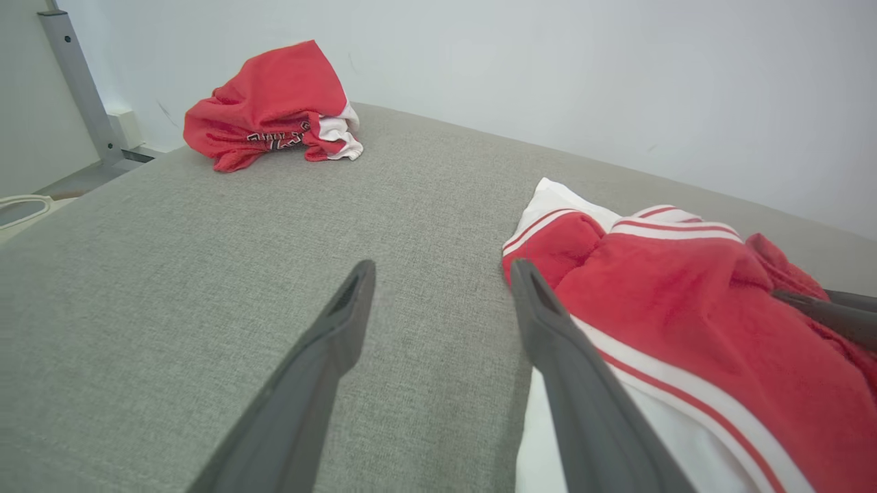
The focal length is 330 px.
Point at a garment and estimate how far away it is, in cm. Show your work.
Position in the image: (278, 108)
Opposite edges: (185, 114), (346, 98)
Size in the image = √((346 - 185)² + (114 - 98)²) = 162 px
Real size ≈ 14.5 cm
Distance = focal length × real size / size in the image = 330 × 14.5 / 162 = 29.5 cm
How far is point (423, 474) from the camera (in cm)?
14.6
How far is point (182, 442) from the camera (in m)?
0.139
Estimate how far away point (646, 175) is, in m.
0.417
